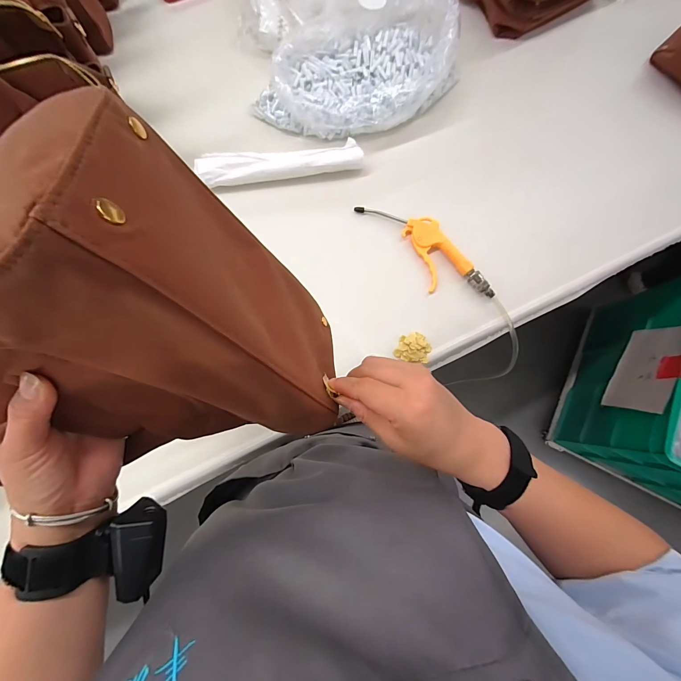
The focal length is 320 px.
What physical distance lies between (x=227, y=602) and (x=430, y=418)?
159 mm

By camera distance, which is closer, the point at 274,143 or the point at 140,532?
the point at 140,532

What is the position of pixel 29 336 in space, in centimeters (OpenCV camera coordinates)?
(-15.2, -0.2, 15.7)

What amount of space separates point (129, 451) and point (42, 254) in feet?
0.735

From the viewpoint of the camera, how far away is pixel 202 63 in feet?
2.108

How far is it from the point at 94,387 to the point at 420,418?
0.734 ft

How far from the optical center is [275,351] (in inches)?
8.38

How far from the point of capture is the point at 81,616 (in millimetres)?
240

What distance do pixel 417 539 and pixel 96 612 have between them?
0.830 ft

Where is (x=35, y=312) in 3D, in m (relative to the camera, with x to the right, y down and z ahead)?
(-0.131, -0.012, 0.138)

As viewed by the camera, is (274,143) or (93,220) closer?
(93,220)

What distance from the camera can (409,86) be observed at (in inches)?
22.31

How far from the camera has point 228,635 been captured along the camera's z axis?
6.17 inches

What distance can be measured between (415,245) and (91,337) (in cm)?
50.7

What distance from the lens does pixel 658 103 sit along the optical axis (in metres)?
0.677

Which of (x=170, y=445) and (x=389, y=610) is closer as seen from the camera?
(x=389, y=610)

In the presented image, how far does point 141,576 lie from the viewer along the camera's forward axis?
9.74 inches

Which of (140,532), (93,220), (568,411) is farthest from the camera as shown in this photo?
(568,411)

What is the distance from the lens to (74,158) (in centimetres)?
11.8

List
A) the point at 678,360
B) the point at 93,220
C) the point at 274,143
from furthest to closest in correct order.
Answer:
the point at 678,360
the point at 274,143
the point at 93,220

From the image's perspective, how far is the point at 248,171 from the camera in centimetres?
57.0

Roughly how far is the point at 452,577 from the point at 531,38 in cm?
98.9

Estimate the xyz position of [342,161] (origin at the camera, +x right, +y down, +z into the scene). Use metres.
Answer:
(0.004, -0.319, 0.573)
